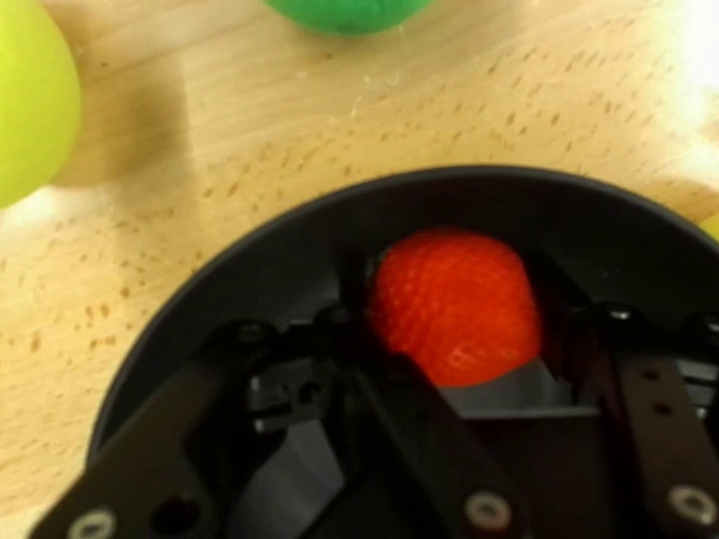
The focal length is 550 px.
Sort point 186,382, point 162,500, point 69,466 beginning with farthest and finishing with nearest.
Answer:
point 69,466
point 186,382
point 162,500

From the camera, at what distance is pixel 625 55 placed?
0.164m

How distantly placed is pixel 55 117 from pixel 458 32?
0.109 m

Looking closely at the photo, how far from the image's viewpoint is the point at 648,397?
0.088m

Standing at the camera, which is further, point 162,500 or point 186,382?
point 186,382

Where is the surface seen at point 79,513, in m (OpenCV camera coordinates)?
(-0.038, 0.033, 0.074)

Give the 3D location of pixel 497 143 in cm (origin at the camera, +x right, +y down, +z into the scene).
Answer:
(4.2, -3.9, 16.8)

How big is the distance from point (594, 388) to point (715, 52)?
122 mm

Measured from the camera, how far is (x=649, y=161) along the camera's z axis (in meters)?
0.173

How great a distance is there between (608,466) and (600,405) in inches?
0.71

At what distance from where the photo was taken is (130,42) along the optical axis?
15.6cm

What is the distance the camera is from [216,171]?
0.167 m

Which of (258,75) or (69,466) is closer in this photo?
(258,75)

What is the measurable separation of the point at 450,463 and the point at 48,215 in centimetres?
14.7

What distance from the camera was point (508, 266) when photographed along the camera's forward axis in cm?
14.0

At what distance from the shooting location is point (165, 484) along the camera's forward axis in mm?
79

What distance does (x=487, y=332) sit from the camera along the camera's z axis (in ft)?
0.428
